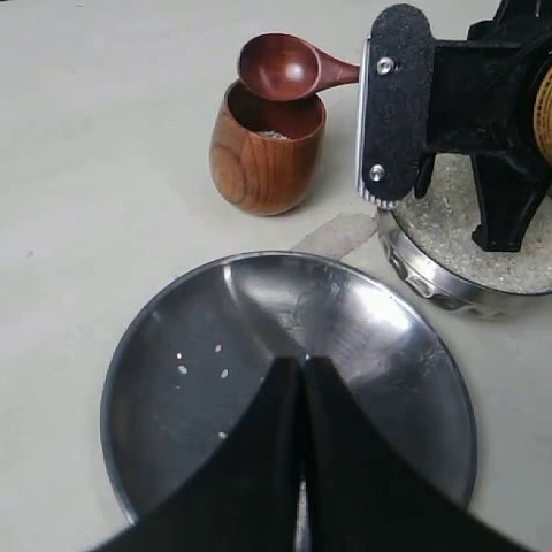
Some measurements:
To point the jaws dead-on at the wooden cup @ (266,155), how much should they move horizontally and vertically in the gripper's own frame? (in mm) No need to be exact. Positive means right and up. -19, +5
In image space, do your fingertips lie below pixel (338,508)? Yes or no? no
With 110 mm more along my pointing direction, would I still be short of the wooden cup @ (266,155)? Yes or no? yes
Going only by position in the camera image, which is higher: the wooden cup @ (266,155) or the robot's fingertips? the wooden cup @ (266,155)
